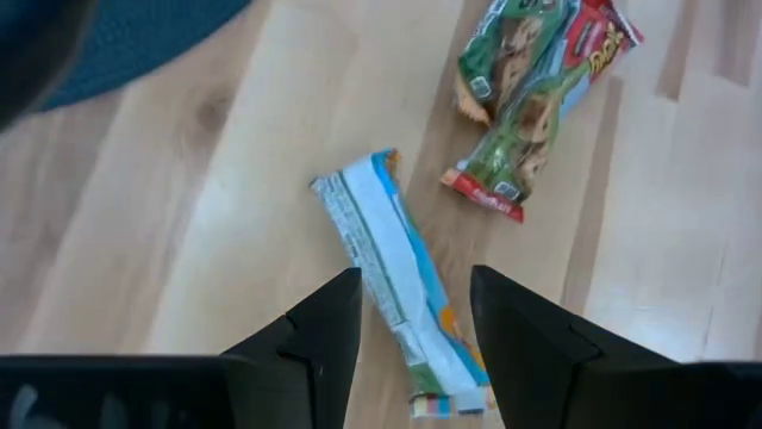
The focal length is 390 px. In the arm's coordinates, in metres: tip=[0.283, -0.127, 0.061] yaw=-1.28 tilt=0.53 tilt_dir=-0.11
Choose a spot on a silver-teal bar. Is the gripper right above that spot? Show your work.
Silver-teal bar: pixel (399, 277)
Going straight down, the gripper lands at: (381, 281)
Gap right in the picture: about 0.008 m
Gap up in the picture: about 0.002 m
Picture right, in the arm's axes = (cos(yaw), sin(yaw)) = (cos(-1.28), sin(-1.28)) = (0.287, -0.958)
Picture up, in the arm's axes = (-sin(yaw), cos(yaw)) = (0.958, 0.287)
Move = gap right * picture right + gap up * picture up = 0.008 * (0.287, -0.958) + 0.002 * (0.958, 0.287) = (0.004, -0.007) m
New position = tip + move = (0.283, -0.127) + (0.004, -0.007) = (0.287, -0.134) m
Distance to move = sqrt(0.004^2 + (-0.007)^2) = 0.008 m
Lined up (within 0.02 m)? 0.008 < 0.02, so yes
